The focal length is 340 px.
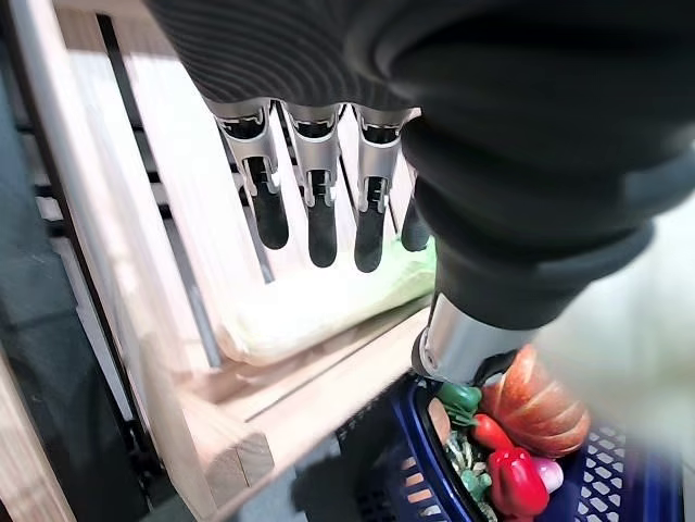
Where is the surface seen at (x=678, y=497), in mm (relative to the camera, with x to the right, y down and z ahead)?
(369, 247, 384)

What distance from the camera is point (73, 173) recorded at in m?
0.166

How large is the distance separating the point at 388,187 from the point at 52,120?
163mm

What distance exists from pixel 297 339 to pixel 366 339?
7.1 centimetres

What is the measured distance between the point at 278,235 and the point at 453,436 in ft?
1.623

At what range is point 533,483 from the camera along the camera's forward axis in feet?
1.616

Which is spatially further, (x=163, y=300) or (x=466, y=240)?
(x=163, y=300)

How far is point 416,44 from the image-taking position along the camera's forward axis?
0.052m

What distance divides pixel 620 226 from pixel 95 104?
368 mm

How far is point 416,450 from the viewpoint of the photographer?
0.345 meters

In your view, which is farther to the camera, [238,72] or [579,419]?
[579,419]

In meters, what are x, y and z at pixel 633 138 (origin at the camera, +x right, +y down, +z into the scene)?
(0.040, -0.020, 0.049)

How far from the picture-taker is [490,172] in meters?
0.060

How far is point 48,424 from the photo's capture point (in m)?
0.167

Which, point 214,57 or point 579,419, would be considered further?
point 579,419

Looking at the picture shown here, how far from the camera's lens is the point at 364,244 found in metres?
0.171

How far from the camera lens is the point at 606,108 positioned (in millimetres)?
46

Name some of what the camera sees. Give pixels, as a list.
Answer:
- wooden crate (217, 359)
